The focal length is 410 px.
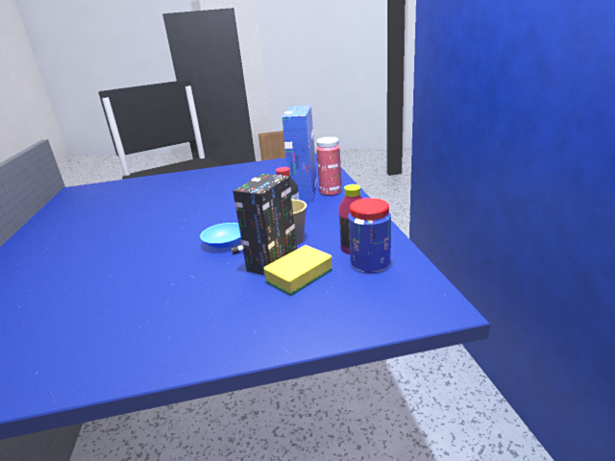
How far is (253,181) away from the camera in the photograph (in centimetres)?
74.2

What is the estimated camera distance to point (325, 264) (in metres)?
0.734

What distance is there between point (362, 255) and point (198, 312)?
0.295 m

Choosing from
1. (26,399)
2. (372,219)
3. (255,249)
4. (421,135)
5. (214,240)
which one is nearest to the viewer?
(26,399)

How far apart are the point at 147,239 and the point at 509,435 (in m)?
1.060

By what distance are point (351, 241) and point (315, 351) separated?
23.1 centimetres

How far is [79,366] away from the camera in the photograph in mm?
581

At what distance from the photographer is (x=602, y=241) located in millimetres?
778

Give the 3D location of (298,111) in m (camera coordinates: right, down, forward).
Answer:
(-0.023, -0.294, 1.013)

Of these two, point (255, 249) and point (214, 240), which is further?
point (214, 240)

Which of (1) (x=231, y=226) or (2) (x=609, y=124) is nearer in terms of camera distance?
(2) (x=609, y=124)

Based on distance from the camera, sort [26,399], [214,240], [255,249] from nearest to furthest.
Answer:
[26,399] → [255,249] → [214,240]

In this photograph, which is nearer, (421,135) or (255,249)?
(255,249)

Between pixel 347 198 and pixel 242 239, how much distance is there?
209mm

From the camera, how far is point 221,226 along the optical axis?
3.032ft

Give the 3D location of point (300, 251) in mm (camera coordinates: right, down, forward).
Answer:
(-13, 39, 765)

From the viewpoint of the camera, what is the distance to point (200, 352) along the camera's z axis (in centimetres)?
58.5

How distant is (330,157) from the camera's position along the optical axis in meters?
1.044

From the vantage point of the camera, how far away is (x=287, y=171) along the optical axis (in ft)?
2.921

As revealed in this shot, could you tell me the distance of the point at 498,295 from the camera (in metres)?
1.146

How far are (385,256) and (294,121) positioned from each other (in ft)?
1.411

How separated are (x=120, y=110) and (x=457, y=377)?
1777mm

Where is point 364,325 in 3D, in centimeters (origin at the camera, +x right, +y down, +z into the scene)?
(8.5, 14.1, 61.0)
